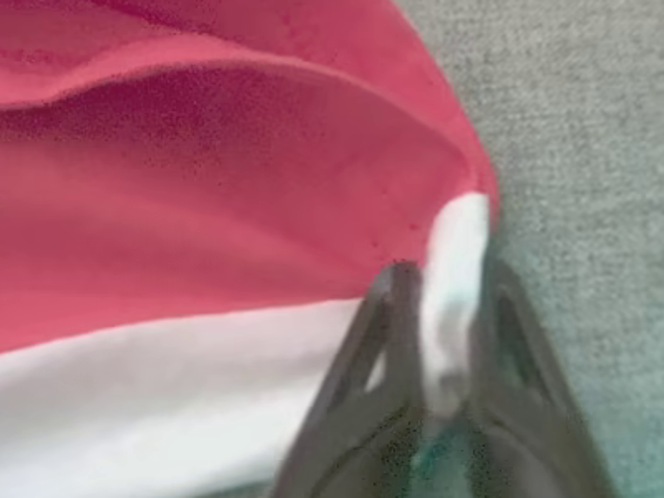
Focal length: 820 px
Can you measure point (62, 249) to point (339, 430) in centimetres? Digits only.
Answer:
5.2
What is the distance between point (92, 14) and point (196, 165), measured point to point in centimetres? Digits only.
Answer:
2.8
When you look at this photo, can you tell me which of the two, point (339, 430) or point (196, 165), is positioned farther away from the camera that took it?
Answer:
point (196, 165)
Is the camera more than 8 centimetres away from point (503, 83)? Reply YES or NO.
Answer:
YES
